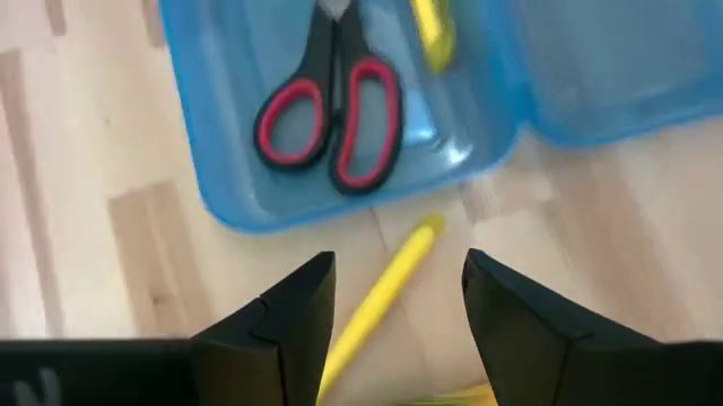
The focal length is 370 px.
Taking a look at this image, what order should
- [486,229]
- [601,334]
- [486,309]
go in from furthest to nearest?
[486,229], [486,309], [601,334]

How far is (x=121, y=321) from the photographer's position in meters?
0.19

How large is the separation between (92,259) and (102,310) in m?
0.03

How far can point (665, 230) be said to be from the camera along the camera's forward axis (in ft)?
0.59

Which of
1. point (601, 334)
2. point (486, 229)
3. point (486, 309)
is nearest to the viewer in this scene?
point (601, 334)

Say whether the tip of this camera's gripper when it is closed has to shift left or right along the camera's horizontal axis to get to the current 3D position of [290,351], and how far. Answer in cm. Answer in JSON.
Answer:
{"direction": "left", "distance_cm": 2.3}

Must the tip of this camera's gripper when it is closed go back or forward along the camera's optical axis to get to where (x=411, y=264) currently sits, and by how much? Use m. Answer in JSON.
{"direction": "forward", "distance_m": 0.066}

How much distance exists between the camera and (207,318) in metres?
0.19

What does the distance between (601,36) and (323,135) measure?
0.519 ft

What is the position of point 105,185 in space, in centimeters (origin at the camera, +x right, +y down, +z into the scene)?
(-14.1, -1.0, 19.7)

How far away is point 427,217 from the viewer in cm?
18.7

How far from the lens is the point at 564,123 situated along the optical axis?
0.19 meters

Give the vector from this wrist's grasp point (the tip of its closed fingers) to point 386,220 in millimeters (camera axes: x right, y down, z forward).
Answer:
(0, -10, 79)

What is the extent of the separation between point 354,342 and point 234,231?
0.08 metres

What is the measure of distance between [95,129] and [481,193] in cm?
21.3

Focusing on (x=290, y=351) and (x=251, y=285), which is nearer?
(x=290, y=351)

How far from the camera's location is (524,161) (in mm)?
189

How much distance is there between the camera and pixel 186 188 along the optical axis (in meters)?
0.20

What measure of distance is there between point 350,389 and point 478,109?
15.3cm

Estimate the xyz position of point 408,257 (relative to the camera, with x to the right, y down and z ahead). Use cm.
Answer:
(2.0, 2.5, 17.5)

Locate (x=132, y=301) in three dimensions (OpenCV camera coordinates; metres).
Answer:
(-0.122, 0.051, 0.189)

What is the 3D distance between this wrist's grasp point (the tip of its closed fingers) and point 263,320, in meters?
0.05

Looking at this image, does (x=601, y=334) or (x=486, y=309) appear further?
(x=486, y=309)

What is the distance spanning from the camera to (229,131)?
0.620ft

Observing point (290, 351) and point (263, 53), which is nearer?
point (290, 351)

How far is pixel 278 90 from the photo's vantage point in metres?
0.19

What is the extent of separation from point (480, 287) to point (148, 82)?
0.21m
